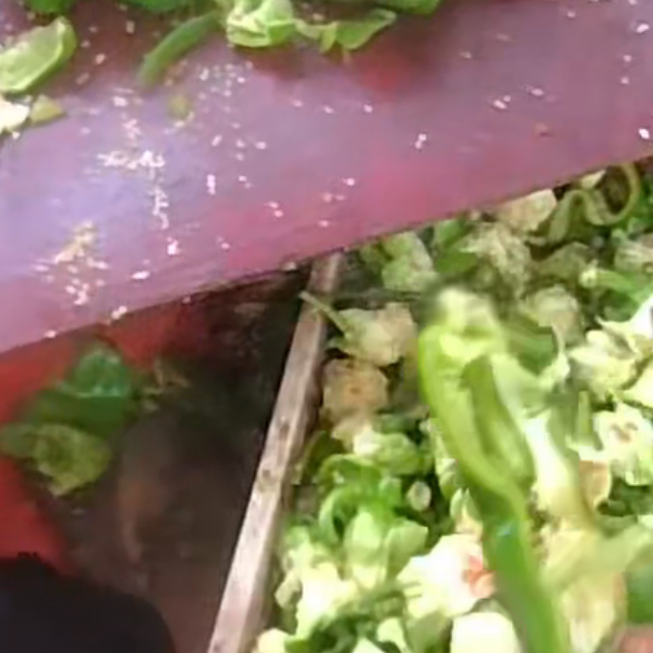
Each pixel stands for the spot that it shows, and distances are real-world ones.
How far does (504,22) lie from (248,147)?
0.197m

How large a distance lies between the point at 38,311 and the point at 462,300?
28.2 centimetres

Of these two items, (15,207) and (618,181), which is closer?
(15,207)

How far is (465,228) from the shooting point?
718mm

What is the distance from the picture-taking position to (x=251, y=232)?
24.40 inches

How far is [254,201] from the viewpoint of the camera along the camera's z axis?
2.073ft

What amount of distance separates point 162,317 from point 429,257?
32.4cm

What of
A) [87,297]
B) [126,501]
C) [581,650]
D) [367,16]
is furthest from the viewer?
[126,501]

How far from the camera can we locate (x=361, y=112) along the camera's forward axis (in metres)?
0.660

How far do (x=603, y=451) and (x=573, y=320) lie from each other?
0.090 meters

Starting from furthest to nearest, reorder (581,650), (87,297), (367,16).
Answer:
1. (367,16)
2. (87,297)
3. (581,650)

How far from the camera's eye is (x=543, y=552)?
409 mm

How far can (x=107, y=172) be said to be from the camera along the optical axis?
0.654m

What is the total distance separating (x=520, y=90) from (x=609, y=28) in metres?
0.083

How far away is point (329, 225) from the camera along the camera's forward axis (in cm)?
62.2

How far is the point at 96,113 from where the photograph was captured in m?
0.676

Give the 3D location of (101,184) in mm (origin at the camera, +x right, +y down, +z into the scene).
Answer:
(-142, -91, 651)

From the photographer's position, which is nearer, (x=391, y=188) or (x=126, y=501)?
(x=391, y=188)

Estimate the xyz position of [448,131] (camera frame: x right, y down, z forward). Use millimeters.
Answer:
(79, -126, 648)

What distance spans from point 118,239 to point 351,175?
0.149 m

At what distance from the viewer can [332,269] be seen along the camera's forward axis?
2.277 feet

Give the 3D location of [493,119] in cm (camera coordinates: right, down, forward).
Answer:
(10.8, -13.4, 64.8)
